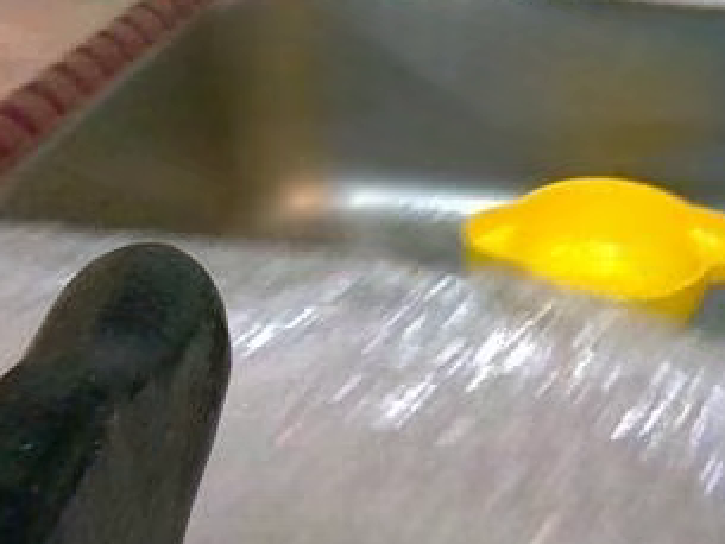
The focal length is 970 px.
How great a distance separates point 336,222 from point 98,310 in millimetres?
462

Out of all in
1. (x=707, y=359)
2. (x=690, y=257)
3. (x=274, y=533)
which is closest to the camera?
(x=274, y=533)

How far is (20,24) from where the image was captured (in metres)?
0.43

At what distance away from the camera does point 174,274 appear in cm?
9.8

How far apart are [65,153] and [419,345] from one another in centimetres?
22.2

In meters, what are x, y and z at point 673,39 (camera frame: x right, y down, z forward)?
(0.161, -0.121, 0.483)

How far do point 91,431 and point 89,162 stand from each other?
330 millimetres

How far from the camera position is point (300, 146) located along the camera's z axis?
0.54m

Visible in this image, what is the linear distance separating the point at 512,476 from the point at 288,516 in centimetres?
3.8

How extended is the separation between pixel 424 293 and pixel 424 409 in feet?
0.12

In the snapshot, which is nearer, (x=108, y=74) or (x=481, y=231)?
(x=108, y=74)

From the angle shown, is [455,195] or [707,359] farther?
[455,195]

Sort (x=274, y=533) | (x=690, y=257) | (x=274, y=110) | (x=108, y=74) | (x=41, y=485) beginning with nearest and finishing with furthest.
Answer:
(x=41, y=485), (x=274, y=533), (x=108, y=74), (x=690, y=257), (x=274, y=110)

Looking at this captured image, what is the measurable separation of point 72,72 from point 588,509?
299 millimetres

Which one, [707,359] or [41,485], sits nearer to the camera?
[41,485]

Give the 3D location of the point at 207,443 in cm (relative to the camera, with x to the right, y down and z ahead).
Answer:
(-1.6, 1.8, 10.0)

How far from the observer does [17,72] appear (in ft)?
1.26

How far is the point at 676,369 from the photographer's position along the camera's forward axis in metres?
0.18

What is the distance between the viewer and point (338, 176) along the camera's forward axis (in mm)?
556

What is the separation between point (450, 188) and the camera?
55.4cm

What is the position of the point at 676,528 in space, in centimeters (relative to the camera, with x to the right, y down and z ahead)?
(5.1, 4.2, 15.3)

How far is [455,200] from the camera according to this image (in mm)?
553

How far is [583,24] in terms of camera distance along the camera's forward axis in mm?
491
